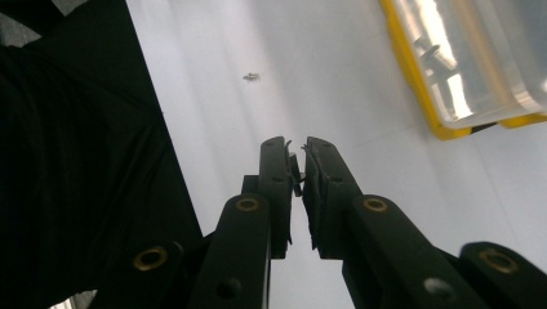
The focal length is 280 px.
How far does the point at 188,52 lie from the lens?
362 millimetres

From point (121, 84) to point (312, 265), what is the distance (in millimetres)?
382

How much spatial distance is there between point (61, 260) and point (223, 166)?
9.82 inches

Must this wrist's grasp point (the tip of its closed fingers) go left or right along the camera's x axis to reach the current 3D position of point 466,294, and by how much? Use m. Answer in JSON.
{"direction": "right", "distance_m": 0.023}

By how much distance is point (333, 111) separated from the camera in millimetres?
348

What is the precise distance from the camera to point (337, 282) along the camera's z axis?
34.0 cm

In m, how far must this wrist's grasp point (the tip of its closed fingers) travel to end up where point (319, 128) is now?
0.245

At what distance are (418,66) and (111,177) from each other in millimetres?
422

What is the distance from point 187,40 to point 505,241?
46.1cm

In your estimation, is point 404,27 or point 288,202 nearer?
point 288,202

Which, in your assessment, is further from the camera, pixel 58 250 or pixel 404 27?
pixel 58 250

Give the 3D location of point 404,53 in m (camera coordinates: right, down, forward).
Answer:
(0.151, -0.116, 0.321)

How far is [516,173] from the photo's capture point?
33.0cm

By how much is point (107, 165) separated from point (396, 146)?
39.2 centimetres

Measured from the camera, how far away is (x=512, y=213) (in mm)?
329

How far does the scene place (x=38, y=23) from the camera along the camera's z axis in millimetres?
494

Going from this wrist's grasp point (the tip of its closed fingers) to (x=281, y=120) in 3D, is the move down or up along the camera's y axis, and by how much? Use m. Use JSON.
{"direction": "up", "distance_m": 0.049}

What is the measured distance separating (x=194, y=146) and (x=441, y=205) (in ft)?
1.023

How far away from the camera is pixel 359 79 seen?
0.348m

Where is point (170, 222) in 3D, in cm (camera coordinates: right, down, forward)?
(-14.9, 9.9, 40.9)

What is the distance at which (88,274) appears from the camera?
0.414 metres

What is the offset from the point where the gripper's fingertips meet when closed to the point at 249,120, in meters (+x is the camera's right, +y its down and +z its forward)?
(-0.038, -0.049, 0.241)

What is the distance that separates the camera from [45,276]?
14.11 inches

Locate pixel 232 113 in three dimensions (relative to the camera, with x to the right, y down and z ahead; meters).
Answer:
(-0.051, -0.051, 0.355)

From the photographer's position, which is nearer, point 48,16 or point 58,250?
point 58,250

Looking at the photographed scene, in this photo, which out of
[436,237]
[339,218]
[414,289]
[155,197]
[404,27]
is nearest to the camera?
[414,289]

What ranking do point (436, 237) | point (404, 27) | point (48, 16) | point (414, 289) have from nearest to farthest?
point (414, 289), point (404, 27), point (436, 237), point (48, 16)
